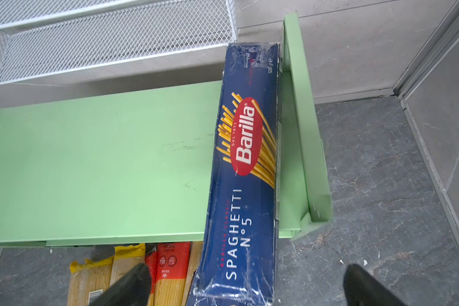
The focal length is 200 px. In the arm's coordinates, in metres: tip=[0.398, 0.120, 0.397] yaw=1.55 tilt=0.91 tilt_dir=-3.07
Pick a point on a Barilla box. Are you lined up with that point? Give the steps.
Barilla box: pixel (235, 271)
Where the gripper would land if it went straight down: (261, 266)
Gap right in the picture: about -0.022 m
Gap up in the picture: about -0.003 m
Picture right, in the arm's axes = (cos(yaw), sin(yaw)) = (cos(1.55), sin(1.55)) = (0.021, 1.000)
Picture up, in the arm's axes = (-sin(yaw), cos(yaw)) = (-1.000, 0.021)
Move = gap right * picture right + gap up * picture up = -0.022 * (0.021, 1.000) + (-0.003) * (-1.000, 0.021) = (0.003, -0.022) m
Target = tip + move = (0.398, 0.120) + (0.003, -0.022) = (0.401, 0.098) m
Distance to move = sqrt(0.003^2 + (-0.022)^2) = 0.022 m
Lined up (within 0.02 m)? 0.022 >= 0.02, so no
